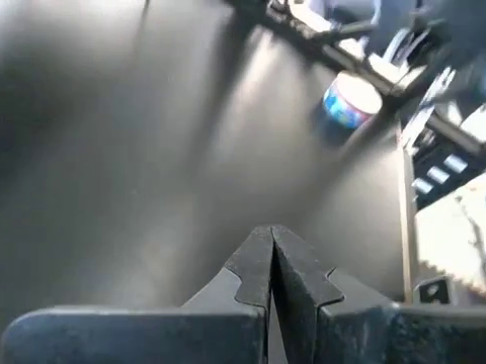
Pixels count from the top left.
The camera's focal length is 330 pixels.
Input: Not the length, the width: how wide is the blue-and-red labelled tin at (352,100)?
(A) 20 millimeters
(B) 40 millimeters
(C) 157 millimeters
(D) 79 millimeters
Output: (D)
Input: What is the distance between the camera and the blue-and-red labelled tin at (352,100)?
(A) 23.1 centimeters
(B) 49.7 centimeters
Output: (B)
